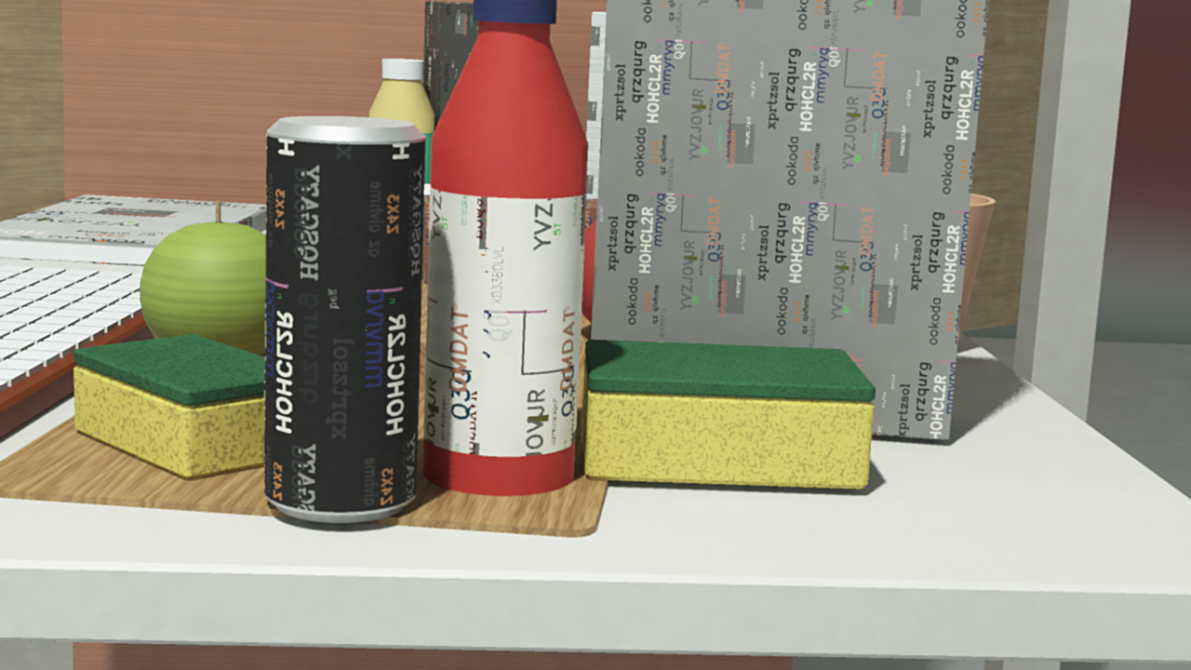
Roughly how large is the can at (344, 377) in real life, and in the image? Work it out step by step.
Actual span ≈ 13.6 cm
Opposite edges: (343, 522), (346, 116)
Span in the image = sqrt((346 - 343)^2 + (522 - 116)^2) = 406 px
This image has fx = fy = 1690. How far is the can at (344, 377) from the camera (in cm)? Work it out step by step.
Depth = focal length * actual span / span in the image = 1690 * 13.6 / 406 = 56.6 cm
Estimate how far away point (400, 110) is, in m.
1.22
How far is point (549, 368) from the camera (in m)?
0.61
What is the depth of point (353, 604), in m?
0.54
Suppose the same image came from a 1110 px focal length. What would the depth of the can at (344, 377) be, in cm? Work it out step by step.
Depth = focal length * actual span / span in the image = 1110 * 13.6 / 406 = 37.2 cm
